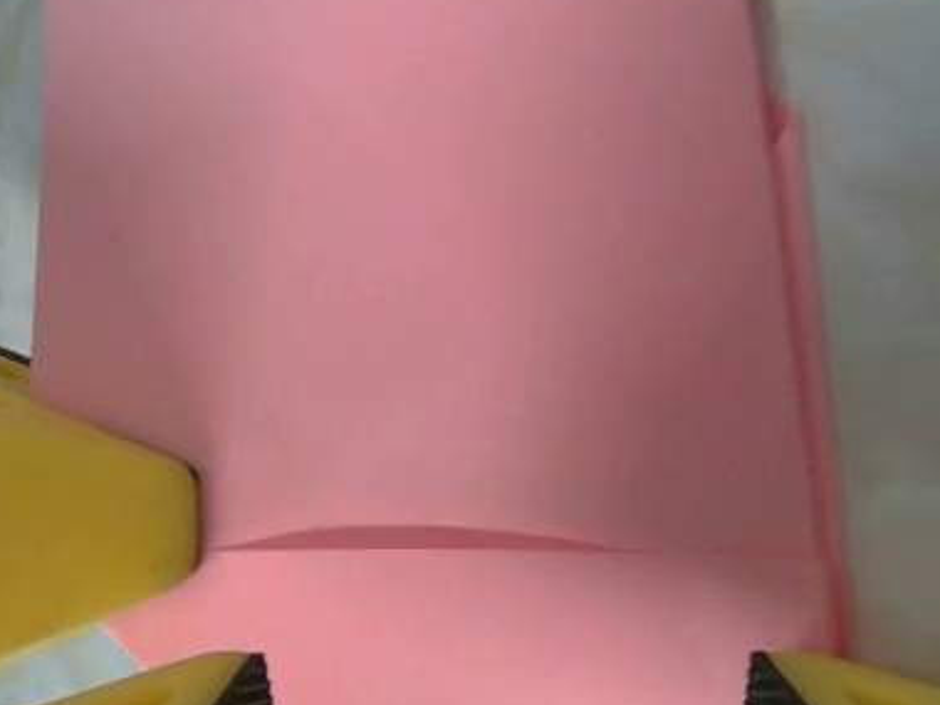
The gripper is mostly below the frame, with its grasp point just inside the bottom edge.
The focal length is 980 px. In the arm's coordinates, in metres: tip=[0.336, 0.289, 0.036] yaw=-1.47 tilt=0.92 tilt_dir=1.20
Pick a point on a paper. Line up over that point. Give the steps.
Paper: at (434, 223)
Going straight down, the gripper lands at: (647, 645)
Offset right in the picture ≈ -0.038 m
Offset up in the picture ≈ 0.047 m
Picture right, in the arm's axes = (cos(yaw), sin(yaw)) = (cos(-1.47), sin(-1.47)) = (0.101, -0.995)
Picture up, in the arm's axes = (-sin(yaw), cos(yaw)) = (0.995, 0.101)
Move = offset right × picture right + offset up × picture up = -0.038 × (0.101, -0.995) + 0.047 × (0.995, 0.101) = (0.043, 0.043) m
New position = tip + move = (0.336, 0.289) + (0.043, 0.043) = (0.379, 0.332) m
Distance to move = √(0.043² + 0.043²) = 0.061 m
Lined up before moving (within 0.02 m)? 0.061 ≥ 0.02, so no
